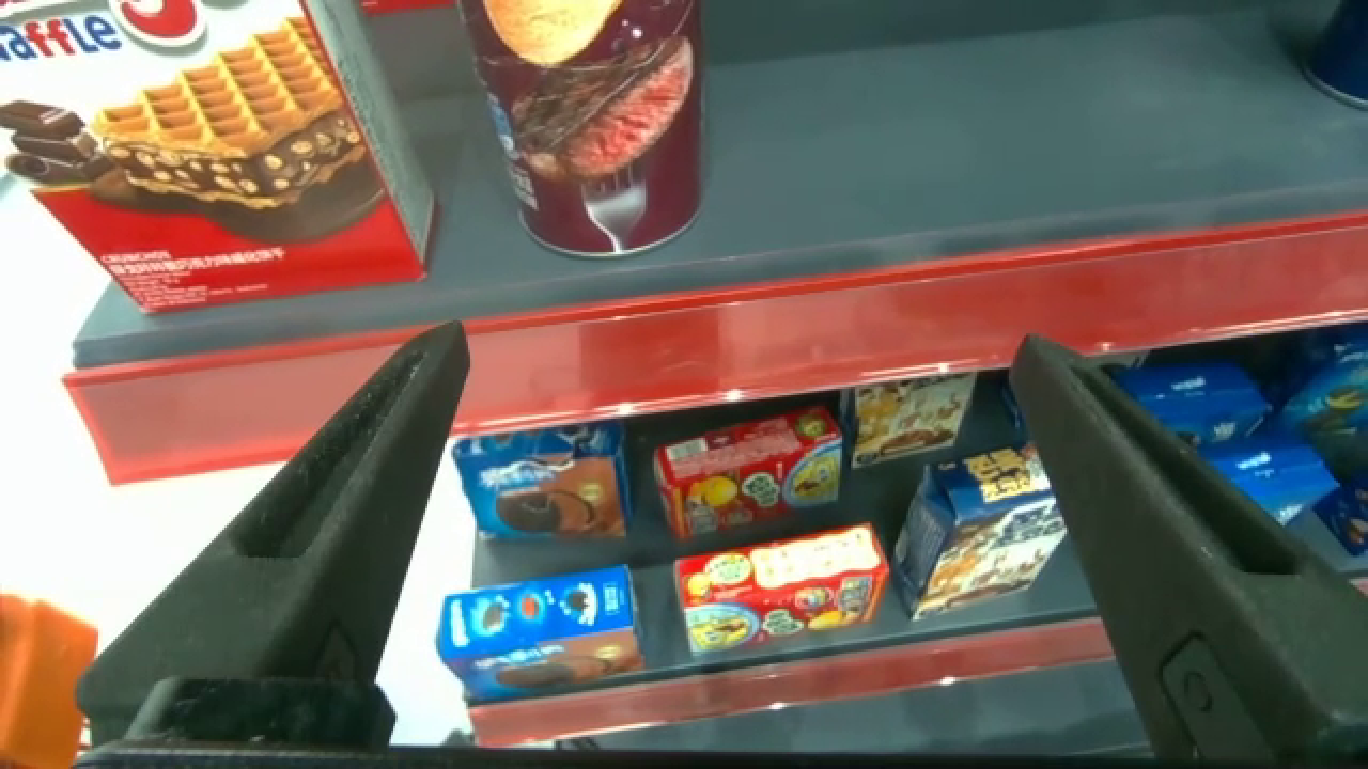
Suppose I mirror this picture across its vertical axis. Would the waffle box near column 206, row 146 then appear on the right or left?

Right.

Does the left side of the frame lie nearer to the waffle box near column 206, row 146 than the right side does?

Yes.

